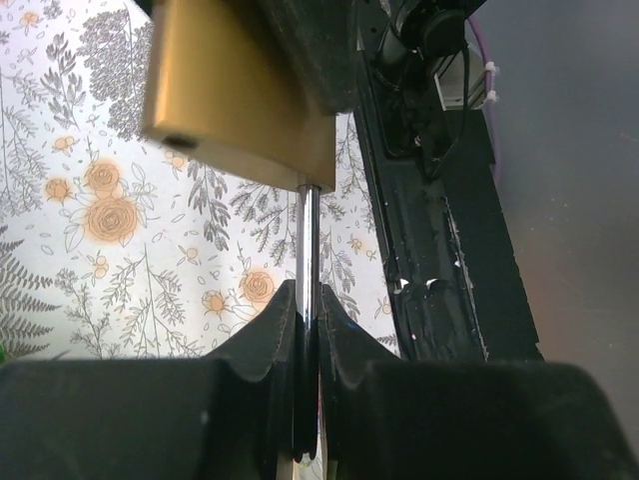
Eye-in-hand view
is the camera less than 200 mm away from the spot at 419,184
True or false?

False.

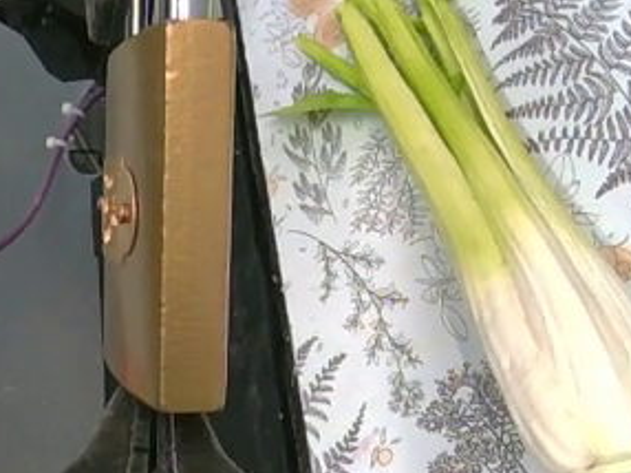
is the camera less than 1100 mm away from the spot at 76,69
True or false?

True.

